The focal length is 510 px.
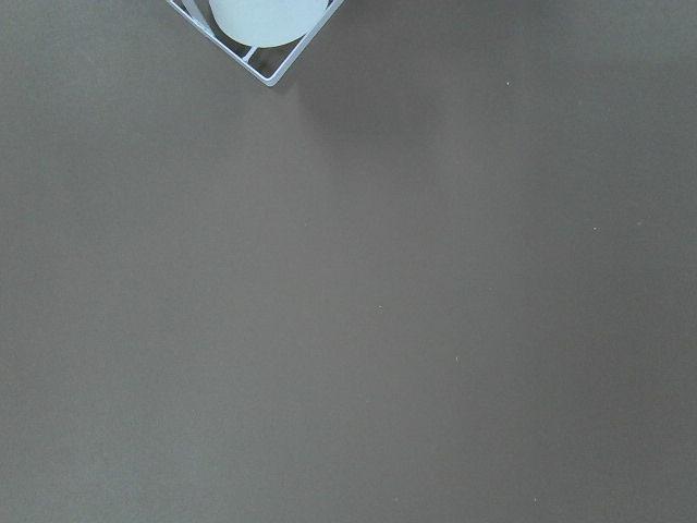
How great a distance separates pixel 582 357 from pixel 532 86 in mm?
219

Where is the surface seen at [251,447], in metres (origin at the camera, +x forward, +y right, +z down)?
(0.403, -0.078, 0.145)

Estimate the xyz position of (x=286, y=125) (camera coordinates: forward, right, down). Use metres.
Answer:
(0.400, -0.049, -0.109)

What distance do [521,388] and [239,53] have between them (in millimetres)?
343

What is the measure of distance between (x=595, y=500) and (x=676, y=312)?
0.539 feet

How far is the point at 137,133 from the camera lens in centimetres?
40.0

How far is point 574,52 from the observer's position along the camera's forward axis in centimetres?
40.0

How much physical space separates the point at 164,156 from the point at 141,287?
0.10 metres

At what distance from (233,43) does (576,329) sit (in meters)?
0.35

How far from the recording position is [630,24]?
40.0 cm

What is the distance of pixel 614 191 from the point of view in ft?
1.32

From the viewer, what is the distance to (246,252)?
40.1 cm

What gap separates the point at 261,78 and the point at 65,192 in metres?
0.18

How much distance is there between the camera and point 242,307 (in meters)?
0.40

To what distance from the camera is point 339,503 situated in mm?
404

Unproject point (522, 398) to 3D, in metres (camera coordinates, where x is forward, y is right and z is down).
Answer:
(0.403, 0.138, 0.106)

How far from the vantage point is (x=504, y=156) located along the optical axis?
1.315 feet

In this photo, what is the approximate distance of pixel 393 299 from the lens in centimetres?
40.2
